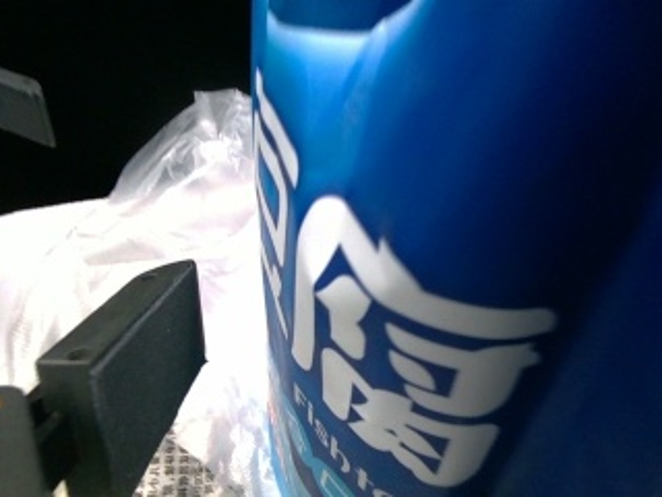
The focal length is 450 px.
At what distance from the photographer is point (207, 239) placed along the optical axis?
0.203 m

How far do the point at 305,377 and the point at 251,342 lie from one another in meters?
0.160

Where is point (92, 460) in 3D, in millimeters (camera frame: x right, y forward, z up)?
(-34, 64, -30)

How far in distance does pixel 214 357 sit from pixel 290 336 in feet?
0.538

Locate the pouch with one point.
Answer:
(491, 259)

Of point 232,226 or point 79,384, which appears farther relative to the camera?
point 232,226

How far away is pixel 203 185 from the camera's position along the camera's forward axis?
196 mm

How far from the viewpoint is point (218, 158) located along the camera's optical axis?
200mm

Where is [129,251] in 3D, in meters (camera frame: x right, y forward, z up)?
(-0.079, 0.179, -0.001)

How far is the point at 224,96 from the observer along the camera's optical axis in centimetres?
24.1

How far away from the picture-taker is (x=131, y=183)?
7.51 inches

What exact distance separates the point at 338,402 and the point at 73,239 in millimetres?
140

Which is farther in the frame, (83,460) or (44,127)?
(44,127)

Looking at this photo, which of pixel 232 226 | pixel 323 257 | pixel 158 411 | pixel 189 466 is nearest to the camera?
pixel 323 257

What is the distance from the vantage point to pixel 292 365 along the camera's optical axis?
7.2cm

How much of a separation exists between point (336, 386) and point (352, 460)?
19 millimetres

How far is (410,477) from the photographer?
61 millimetres

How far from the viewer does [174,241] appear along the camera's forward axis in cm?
19.3
